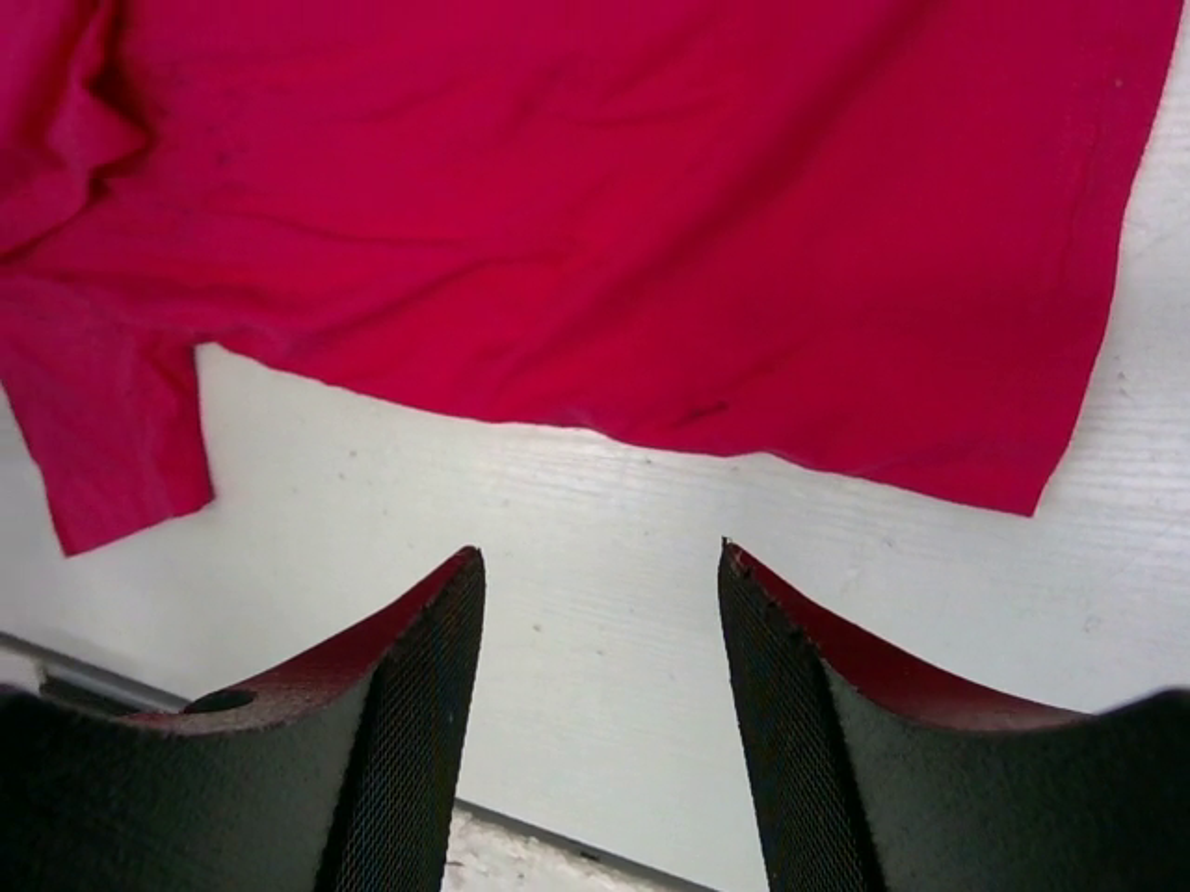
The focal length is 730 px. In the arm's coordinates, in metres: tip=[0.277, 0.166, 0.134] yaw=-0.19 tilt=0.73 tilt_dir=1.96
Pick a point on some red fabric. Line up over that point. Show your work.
Red fabric: at (811, 231)
Where the gripper would land: (761, 423)
Offset right in the image ≈ 0.011 m
Offset up in the image ≈ 0.063 m
Image right, in the arm's axes = (cos(yaw), sin(yaw)) = (cos(-0.19), sin(-0.19)) = (0.982, -0.189)
Image up, in the arm's axes = (-sin(yaw), cos(yaw)) = (0.189, 0.982)
Move = offset right × image right + offset up × image up = 0.011 × (0.982, -0.189) + 0.063 × (0.189, 0.982) = (0.023, 0.060) m
Goal = tip + move = (0.277, 0.166) + (0.023, 0.060) = (0.300, 0.226) m
Length of the move = √(0.023² + 0.060²) = 0.064 m
Already lined up (within 0.02 m)? 0.064 ≥ 0.02, so no
